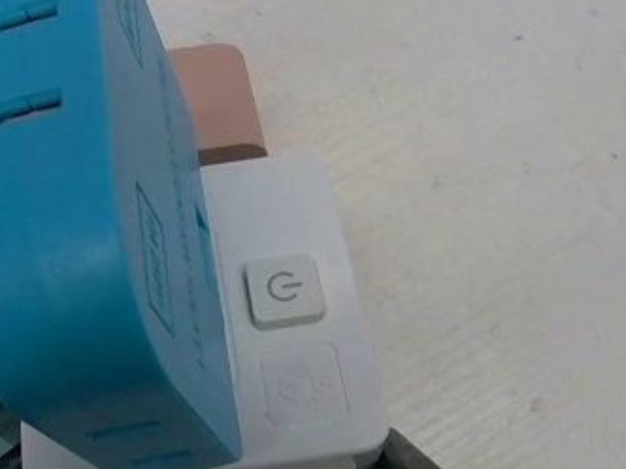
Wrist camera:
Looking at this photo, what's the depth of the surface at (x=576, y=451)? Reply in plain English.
21.4 cm, roughly.
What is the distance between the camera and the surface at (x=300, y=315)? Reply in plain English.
It's 12.2 cm away.
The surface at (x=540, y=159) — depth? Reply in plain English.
Estimated at 23.6 cm.
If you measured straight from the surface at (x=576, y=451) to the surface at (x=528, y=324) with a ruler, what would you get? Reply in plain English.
Close to 3.9 cm.
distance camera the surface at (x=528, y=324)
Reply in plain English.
Looks like 22.1 cm.
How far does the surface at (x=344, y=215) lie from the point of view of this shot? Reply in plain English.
That's 21.5 cm.
